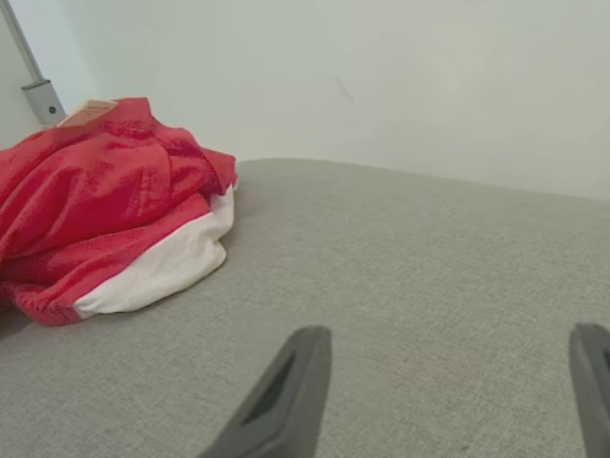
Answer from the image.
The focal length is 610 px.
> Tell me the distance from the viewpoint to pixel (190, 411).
11.2 inches.
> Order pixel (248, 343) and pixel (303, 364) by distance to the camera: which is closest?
Pixel (303, 364).
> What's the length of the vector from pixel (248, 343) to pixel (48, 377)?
4.3 inches.
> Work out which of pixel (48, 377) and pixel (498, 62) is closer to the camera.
Pixel (48, 377).
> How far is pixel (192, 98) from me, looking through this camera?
37.9 inches.
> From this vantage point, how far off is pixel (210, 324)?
13.6 inches.
